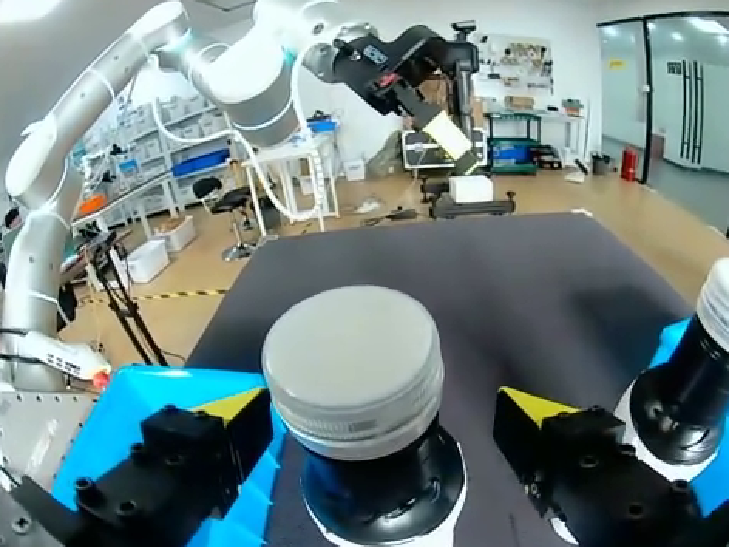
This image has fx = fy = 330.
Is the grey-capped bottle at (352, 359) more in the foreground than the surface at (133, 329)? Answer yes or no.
yes
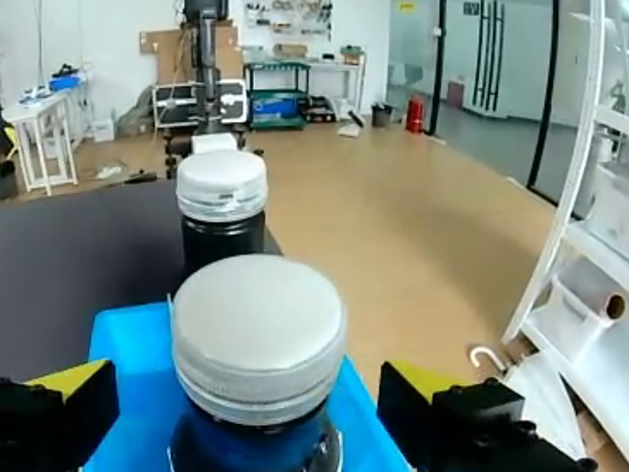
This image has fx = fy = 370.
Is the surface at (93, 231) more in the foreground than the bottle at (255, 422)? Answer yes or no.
no
